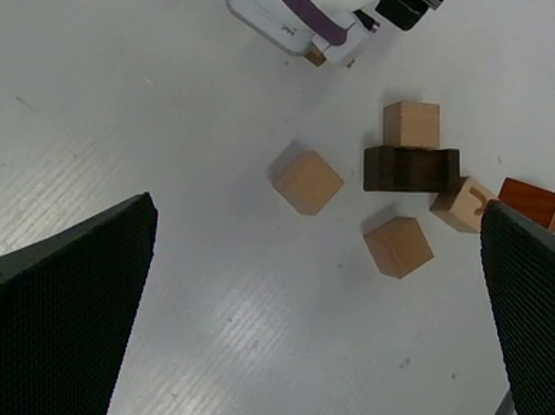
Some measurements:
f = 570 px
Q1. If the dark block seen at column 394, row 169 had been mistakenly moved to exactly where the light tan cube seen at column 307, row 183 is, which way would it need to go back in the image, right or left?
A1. Right

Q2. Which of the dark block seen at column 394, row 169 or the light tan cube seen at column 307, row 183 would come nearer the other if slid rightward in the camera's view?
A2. The light tan cube

